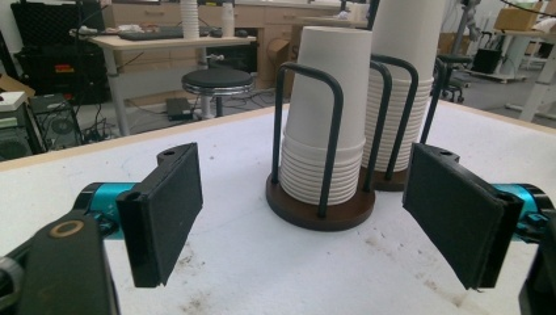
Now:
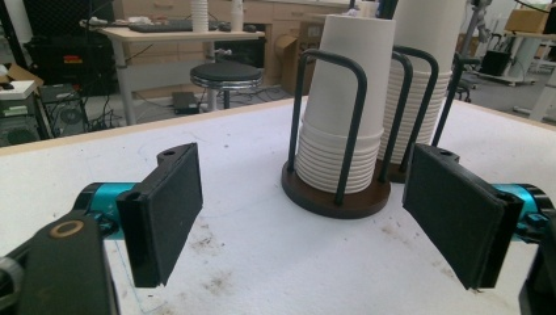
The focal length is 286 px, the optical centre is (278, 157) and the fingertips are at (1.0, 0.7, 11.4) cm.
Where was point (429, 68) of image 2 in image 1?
[409, 77]
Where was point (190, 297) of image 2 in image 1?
out of view
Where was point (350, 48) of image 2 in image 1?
[327, 61]
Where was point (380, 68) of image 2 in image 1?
[358, 79]
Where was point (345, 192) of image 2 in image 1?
[328, 204]
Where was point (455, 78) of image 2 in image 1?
[442, 80]
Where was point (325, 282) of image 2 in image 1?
[306, 300]
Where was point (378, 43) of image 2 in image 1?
[355, 55]
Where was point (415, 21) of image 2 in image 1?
[394, 31]
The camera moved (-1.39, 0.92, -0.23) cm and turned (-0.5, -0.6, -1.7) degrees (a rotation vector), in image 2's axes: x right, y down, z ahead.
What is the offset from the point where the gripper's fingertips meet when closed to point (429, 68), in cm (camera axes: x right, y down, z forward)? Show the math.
In image 1: (409, 77)
Lens distortion: small
Corrected for the turn = (409, 77) rotated by (0.5, 0.6, 1.7) degrees = (415, 78)
Parallax in x = 415 - 429 = -14 px
Pixels from centre = 415 - 278 = 137 px
Depth = (focal length * move right - pixels from centre * move ahead) / parallax = (286 * (-1.39) - 137 * (-0.23)) / (-14) = (-397.54 - (-31.51)) / (-14) = -366.03 / (-14) = 26.1 cm
Right of the camera: about 14.0 cm
Down from the camera: about -8.2 cm
From the fingertips = (right, down, depth) - fingertips = (14.0, -8.2, 26.1) - (1.0, 0.7, 11.4) = (13.0, -8.9, 14.7) cm
Would closing now pinch that exact spot? no
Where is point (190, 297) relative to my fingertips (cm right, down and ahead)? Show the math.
In image 1: out of view, so can't triangulate
Depth by eye: about 17.4 cm
Right of the camera = (x - centre x) * depth / focal length = (190 - 278) * 17.4 / 286 = -5.4 cm
Down from the camera = (y - centre y) * depth / focal length = (297 - 157) * 17.4 / 286 = 8.5 cm
From the fingertips = (right, down, depth) - fingertips = (-5.4, 8.5, 17.4) - (1.0, 0.7, 11.4) = (-6.4, 7.8, 6.0) cm
Would closing now pinch that exact spot? no
